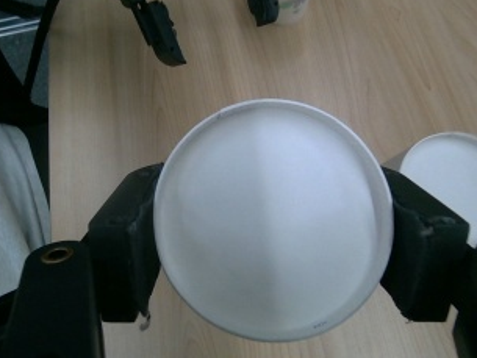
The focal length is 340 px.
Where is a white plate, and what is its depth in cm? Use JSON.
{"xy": [274, 219], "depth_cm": 7.6}
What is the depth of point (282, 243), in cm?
7.5
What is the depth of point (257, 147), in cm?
7.8
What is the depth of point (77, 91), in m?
0.382
